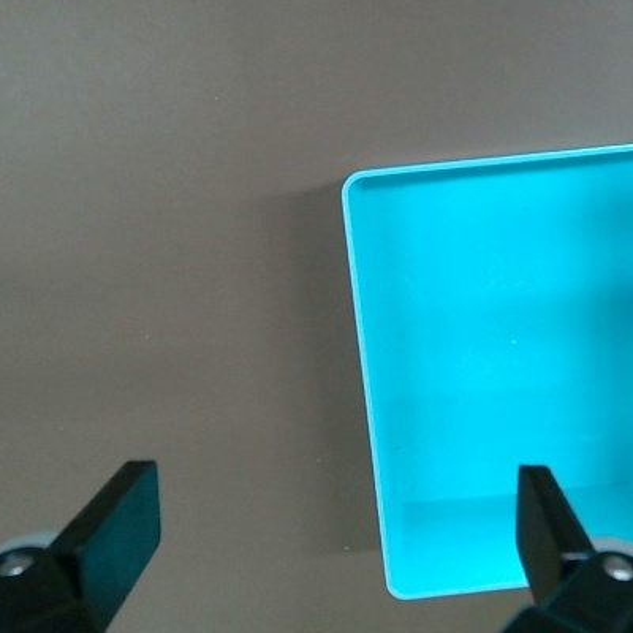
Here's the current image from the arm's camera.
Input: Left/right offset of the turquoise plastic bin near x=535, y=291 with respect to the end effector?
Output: Estimate: 14 centimetres right.
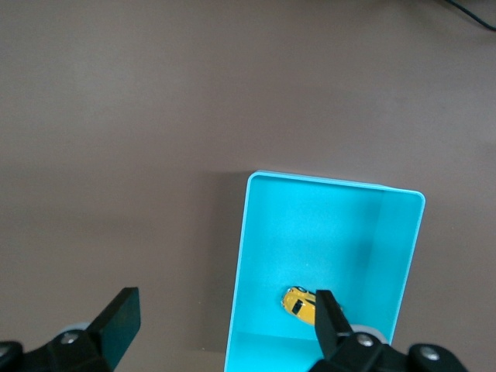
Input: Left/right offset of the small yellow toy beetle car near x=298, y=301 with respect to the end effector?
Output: Estimate: 10 centimetres right.
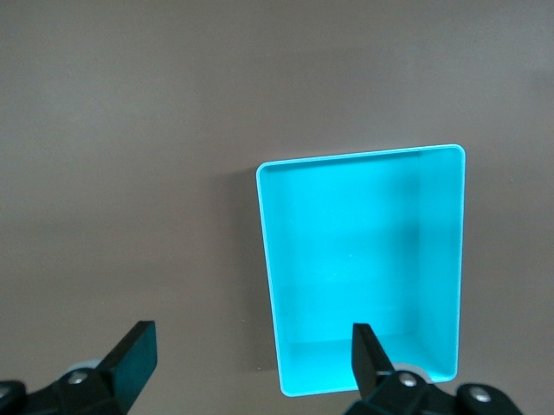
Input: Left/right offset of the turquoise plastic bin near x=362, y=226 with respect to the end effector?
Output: Estimate: 14 centimetres right.
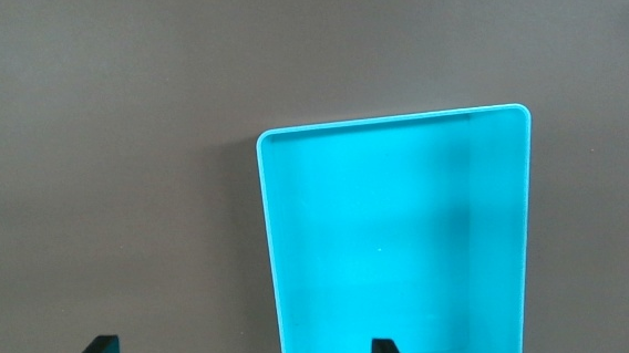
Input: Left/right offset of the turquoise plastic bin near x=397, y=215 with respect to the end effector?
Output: Estimate: 15 centimetres right.
